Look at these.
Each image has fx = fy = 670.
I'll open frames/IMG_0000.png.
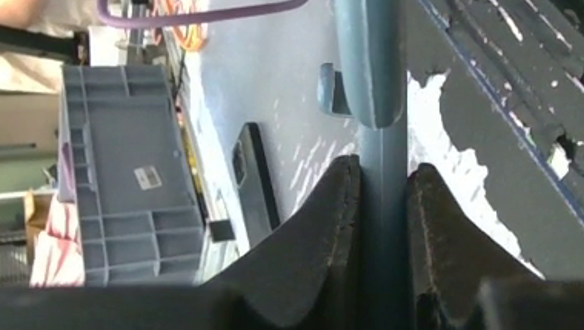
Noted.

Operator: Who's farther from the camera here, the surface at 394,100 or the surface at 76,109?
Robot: The surface at 76,109
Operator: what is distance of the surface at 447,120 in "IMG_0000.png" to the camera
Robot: Roughly 0.358 m
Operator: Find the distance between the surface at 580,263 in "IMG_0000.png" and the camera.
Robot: Roughly 0.274 m
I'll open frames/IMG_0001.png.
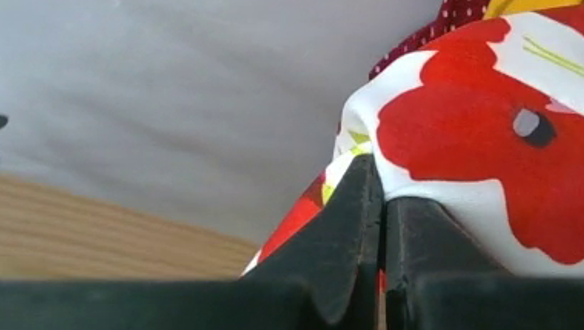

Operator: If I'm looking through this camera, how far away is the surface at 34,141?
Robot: Roughly 0.562 m
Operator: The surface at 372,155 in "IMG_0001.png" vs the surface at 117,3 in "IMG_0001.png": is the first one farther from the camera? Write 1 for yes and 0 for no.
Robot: 0
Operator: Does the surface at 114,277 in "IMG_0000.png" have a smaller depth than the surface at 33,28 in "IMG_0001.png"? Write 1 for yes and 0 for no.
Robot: 0
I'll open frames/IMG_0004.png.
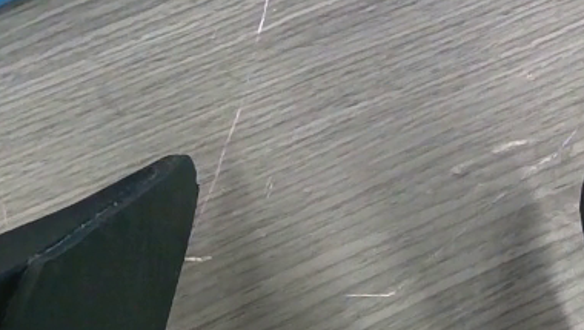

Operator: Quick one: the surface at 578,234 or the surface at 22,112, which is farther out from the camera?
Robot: The surface at 22,112
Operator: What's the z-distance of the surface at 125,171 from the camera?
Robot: Roughly 0.193 m
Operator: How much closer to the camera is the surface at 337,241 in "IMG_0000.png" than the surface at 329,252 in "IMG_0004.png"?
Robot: 0.081 m
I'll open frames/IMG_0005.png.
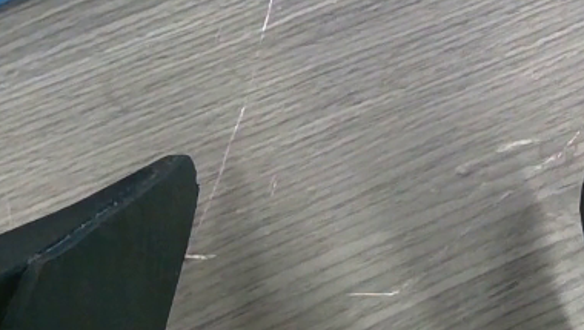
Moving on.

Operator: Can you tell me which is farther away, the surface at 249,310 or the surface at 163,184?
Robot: The surface at 249,310
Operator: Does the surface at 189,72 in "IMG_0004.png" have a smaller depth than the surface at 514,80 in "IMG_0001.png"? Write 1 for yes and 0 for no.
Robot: 0
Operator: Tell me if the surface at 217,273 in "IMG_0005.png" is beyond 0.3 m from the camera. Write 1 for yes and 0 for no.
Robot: 0
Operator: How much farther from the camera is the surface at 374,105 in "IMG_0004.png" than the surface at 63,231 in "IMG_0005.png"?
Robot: 0.080 m
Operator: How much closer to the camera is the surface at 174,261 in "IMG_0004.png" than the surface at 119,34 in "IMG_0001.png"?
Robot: 0.346 m
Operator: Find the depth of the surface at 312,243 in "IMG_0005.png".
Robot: Roughly 0.179 m
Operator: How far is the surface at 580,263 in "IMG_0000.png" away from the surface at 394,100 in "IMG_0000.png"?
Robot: Roughly 0.202 m
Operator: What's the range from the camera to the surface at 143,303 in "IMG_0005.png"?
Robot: Roughly 0.129 m
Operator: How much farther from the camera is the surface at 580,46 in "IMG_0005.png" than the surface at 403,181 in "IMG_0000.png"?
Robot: 0.065 m
